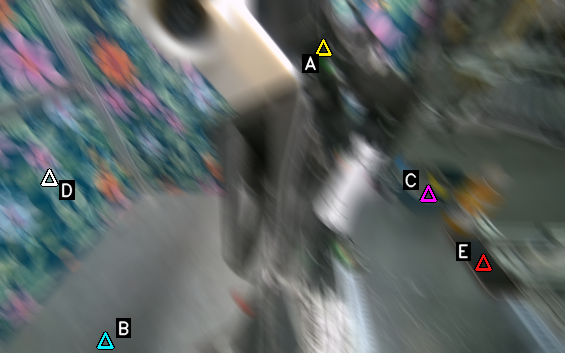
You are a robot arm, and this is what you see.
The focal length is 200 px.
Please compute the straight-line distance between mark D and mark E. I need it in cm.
123.8 cm
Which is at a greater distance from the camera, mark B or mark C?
mark C
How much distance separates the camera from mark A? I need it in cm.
18.8 cm
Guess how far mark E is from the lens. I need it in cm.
53.2 cm
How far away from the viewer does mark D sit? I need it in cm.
56.9 cm
